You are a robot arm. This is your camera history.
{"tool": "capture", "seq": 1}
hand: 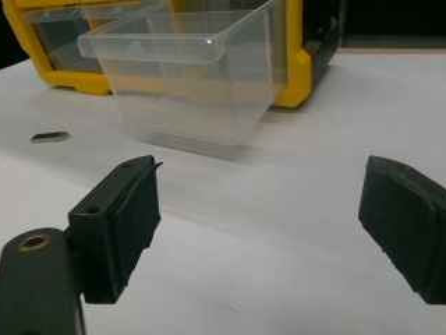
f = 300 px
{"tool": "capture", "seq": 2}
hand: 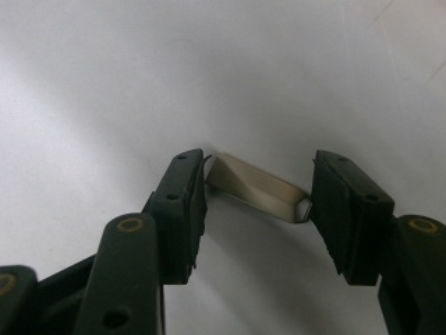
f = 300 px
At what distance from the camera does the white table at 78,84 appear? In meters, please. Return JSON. {"estimate_m": 0.119}
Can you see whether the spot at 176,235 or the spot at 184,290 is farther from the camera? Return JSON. {"estimate": "spot at 184,290"}
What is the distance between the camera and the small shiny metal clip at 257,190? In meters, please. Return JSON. {"estimate_m": 0.105}
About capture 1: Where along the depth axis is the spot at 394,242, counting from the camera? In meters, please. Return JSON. {"estimate_m": 0.083}
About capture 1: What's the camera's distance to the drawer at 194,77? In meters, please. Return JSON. {"estimate_m": 0.201}
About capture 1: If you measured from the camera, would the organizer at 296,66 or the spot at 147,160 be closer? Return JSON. {"estimate": "spot at 147,160"}
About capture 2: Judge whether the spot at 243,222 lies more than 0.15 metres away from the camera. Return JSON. {"estimate": false}
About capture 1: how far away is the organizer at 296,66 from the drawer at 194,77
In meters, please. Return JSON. {"estimate_m": 0.104}
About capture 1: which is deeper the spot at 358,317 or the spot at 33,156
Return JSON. {"estimate": "spot at 33,156"}
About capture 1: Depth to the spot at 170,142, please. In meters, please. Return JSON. {"estimate_m": 0.282}
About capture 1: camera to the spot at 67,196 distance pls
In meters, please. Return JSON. {"estimate_m": 0.237}
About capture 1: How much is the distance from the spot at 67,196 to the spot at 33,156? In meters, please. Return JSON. {"estimate_m": 0.090}
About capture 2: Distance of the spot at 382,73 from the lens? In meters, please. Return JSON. {"estimate_m": 0.115}
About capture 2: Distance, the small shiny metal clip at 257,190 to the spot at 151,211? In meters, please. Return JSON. {"estimate_m": 0.043}
